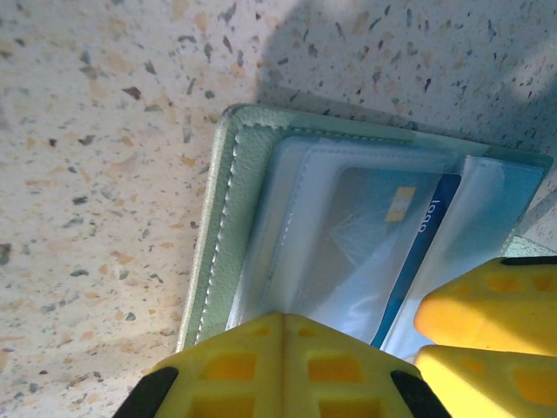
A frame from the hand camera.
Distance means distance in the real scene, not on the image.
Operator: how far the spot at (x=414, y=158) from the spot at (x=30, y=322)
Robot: about 9.8 centimeters
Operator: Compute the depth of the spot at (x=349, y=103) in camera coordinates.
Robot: about 8.2 centimeters
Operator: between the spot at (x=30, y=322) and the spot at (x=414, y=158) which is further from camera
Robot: the spot at (x=414, y=158)
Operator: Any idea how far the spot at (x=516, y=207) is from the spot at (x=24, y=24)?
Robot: about 17.3 centimeters
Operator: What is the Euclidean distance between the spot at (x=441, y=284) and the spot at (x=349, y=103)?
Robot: about 9.5 centimeters
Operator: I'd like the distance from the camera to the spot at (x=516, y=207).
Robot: about 14.6 centimeters
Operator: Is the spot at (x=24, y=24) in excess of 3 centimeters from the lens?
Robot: yes
